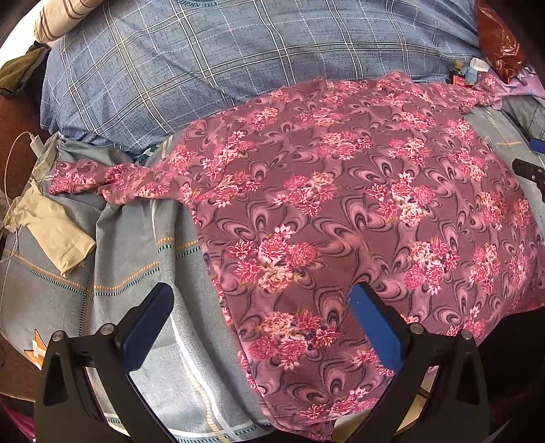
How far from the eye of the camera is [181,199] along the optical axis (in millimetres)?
242

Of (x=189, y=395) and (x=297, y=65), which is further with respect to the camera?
(x=297, y=65)

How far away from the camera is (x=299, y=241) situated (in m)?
0.19

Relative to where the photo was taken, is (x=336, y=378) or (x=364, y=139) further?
(x=364, y=139)

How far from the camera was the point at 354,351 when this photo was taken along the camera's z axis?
132 millimetres

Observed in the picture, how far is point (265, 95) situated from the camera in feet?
1.13

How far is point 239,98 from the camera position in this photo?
0.37m

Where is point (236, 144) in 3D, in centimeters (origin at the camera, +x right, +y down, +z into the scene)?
(-4.3, -11.2, 28.1)

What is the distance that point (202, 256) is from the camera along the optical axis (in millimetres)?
205

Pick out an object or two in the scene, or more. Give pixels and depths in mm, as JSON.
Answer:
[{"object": "floral shirt", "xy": [340, 211], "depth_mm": 193}, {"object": "plaid pillow", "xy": [204, 61], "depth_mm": 305}]

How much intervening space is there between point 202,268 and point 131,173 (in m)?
0.23

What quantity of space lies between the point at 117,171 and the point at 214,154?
193 mm

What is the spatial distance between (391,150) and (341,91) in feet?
0.58

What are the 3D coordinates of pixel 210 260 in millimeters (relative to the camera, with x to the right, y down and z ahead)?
(-55, 35, 196)

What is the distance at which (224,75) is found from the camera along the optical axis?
330 mm

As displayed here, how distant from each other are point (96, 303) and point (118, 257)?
79 mm

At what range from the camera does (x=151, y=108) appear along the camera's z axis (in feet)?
1.09

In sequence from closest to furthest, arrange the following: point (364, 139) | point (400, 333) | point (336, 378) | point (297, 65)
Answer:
point (400, 333) → point (336, 378) → point (364, 139) → point (297, 65)
